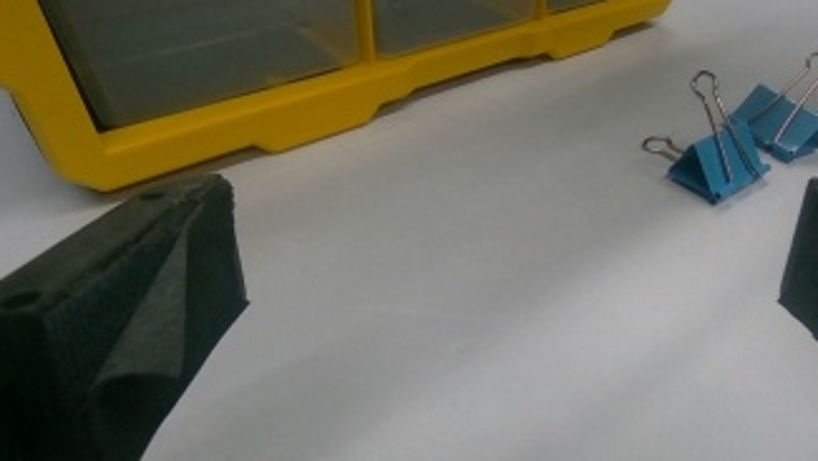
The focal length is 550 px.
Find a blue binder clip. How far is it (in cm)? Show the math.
Position in the image: (718, 167)
Opposite edges: (671, 178), (732, 122)
Size in pixels = √((732 − 671)² + (178 − 122)²) = 83 px
Actual size ≈ 4.0 cm
Distance = focal length × actual size / size in pixels = 550 × 4.0 / 83 = 26.5 cm
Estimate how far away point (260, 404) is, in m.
0.152
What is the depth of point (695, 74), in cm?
35.6
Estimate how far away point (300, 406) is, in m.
0.152
